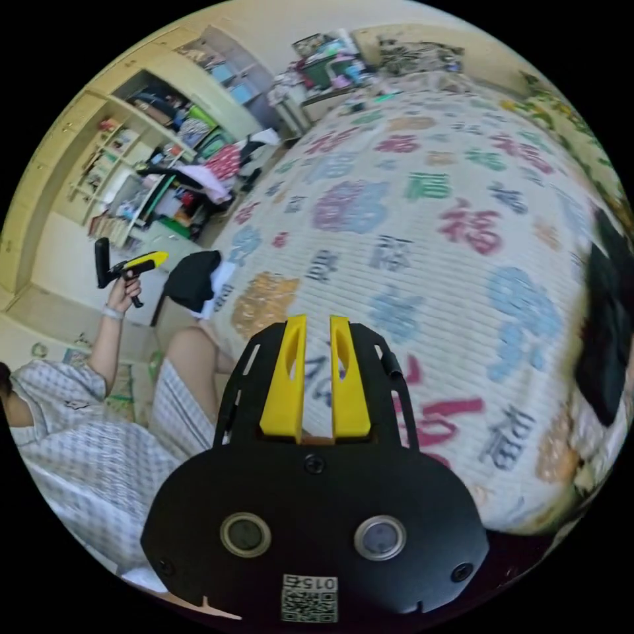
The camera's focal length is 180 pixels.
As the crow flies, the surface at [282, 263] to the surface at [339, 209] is 16.7 cm.
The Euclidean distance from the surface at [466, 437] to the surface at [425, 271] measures 23.7 cm.
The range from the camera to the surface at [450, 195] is 23.6 cm.
